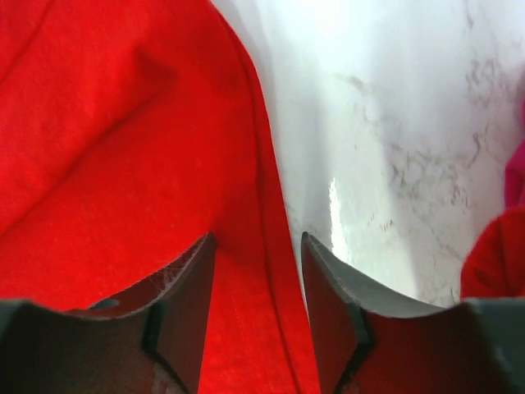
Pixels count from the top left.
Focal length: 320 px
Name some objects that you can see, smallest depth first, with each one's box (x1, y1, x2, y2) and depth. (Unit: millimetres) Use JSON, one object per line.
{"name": "red cloth", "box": [460, 207, 525, 299], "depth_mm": 110}
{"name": "pink cloth", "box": [504, 103, 525, 208], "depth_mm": 133}
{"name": "red cloth", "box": [0, 0, 318, 394], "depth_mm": 143}

